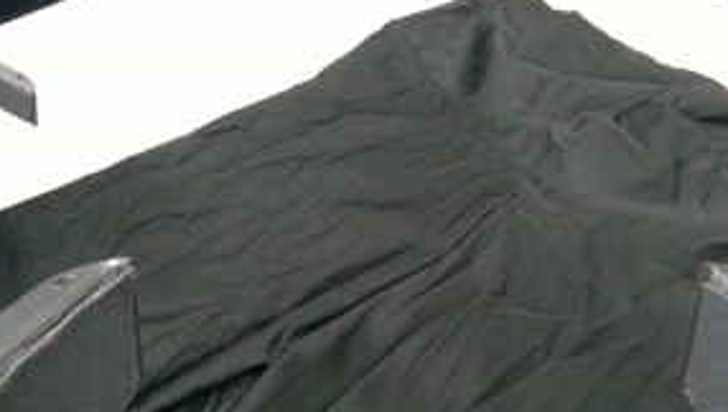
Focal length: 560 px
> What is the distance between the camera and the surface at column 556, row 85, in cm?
Approximately 32.2 cm.
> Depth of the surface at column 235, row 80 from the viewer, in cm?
It's 36.1 cm away.
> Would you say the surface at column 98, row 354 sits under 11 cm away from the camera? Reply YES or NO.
YES
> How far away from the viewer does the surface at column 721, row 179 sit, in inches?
Estimated at 10.6 in.
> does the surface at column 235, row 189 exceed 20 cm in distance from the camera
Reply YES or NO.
YES
